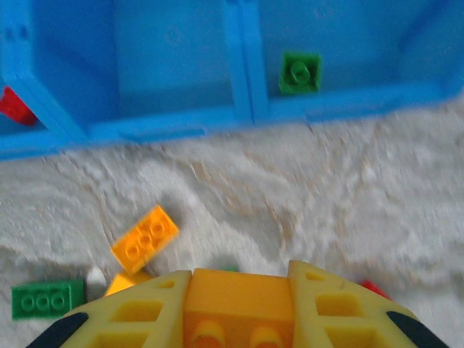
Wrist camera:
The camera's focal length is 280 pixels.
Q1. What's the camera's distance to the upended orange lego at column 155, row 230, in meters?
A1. It's roughly 0.264 m from the lens.

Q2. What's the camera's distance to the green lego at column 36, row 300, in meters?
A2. It's roughly 0.271 m from the lens.

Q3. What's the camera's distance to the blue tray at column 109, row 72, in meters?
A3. It's roughly 0.282 m from the lens.

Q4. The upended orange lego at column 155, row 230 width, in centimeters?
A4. About 3.2 cm.

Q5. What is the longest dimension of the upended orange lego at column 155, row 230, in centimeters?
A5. It comes to about 6.3 cm.

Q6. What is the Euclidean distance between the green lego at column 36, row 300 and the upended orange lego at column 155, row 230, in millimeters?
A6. It comes to 137 mm.

